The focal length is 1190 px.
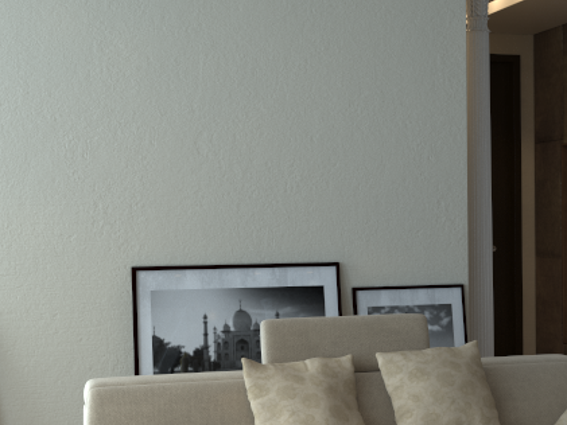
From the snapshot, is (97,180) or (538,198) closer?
(97,180)

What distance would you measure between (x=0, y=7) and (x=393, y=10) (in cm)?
220

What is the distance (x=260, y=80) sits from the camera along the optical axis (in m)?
6.92

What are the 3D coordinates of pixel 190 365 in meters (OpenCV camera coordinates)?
(-0.51, 0.85, 6.71)

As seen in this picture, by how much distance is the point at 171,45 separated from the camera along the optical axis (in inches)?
268

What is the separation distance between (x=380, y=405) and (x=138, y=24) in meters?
2.67

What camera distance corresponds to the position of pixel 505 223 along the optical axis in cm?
1046

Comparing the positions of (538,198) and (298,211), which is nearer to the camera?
(298,211)

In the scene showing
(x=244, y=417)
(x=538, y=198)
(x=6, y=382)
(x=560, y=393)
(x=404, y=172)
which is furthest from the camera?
(x=538, y=198)

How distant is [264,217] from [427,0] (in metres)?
1.64

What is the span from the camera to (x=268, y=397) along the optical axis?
16.9 feet

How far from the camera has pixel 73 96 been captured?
264 inches

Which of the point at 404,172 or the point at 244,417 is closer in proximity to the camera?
the point at 244,417

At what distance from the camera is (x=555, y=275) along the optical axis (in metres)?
10.0

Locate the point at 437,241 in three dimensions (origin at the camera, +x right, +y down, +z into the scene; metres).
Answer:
(0.92, 0.17, 7.15)

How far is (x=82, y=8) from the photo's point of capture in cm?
671

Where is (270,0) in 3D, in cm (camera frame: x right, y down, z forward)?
(-7, -122, 693)

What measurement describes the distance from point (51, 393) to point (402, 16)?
294 centimetres

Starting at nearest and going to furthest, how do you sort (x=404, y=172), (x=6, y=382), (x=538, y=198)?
1. (x=6, y=382)
2. (x=404, y=172)
3. (x=538, y=198)

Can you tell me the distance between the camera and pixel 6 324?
261 inches

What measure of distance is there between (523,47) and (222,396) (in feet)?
20.0

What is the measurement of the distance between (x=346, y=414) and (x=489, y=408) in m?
0.67

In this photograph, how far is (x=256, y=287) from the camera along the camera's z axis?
22.5ft
